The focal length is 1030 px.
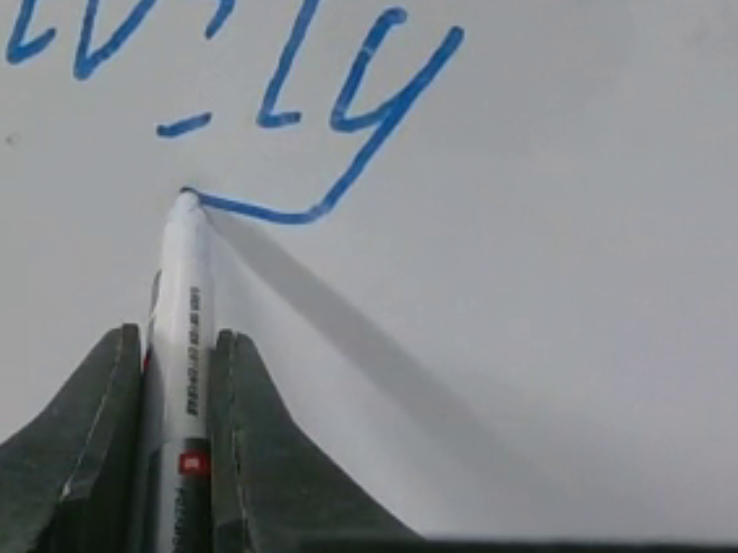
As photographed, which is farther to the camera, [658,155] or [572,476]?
[572,476]

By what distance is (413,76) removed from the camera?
173 mm

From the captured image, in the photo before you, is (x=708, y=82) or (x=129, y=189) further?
(x=129, y=189)

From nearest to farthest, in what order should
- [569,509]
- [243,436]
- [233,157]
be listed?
[243,436], [233,157], [569,509]

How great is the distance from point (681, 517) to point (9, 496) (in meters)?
0.151

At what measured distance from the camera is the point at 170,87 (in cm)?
18.2

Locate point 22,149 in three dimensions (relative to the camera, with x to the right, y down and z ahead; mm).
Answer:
(-68, -25, 193)

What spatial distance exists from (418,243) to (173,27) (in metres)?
0.059

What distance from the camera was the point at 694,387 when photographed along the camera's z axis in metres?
0.191

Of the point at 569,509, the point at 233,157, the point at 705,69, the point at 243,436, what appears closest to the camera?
the point at 243,436

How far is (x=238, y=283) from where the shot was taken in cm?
19.8

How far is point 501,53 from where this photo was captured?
0.169 metres

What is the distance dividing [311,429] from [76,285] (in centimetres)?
5.7

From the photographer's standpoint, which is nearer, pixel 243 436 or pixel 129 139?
pixel 243 436

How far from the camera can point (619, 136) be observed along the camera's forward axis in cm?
17.2

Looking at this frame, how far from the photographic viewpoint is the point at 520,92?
17.2 cm

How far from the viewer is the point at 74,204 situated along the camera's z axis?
197 mm

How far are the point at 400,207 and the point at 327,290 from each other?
2.3cm

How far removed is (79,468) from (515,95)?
0.344 feet

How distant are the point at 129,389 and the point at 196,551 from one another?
24mm

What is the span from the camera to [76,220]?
198 millimetres

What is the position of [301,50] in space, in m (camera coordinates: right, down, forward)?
(-0.012, -0.039, 0.175)

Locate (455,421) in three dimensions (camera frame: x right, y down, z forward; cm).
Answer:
(1.6, 2.8, 20.4)
